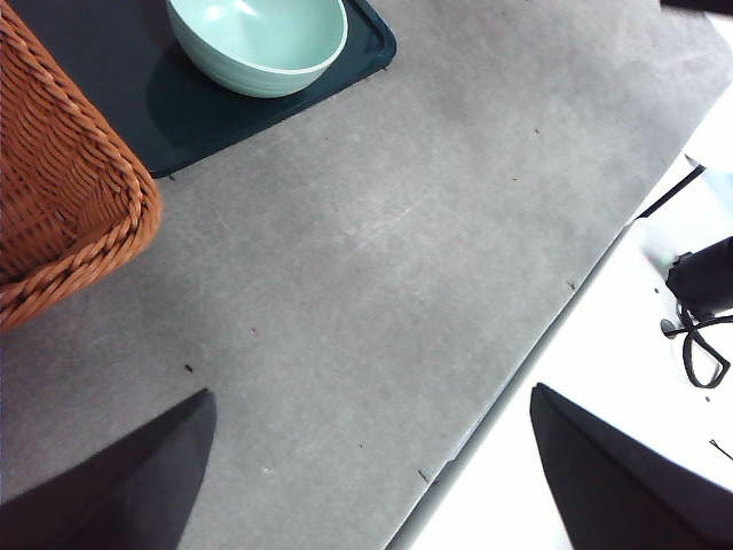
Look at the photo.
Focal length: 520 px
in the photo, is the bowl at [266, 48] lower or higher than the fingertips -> In the photo, the bowl at [266, 48] appears higher than the fingertips.
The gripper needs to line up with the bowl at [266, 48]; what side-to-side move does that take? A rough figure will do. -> 8 cm to the left to line up with the bowl.
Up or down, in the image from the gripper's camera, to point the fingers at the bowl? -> Needs to go up.
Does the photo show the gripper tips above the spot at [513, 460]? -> Yes.
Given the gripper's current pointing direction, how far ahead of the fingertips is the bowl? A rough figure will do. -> Looks like 33 cm.
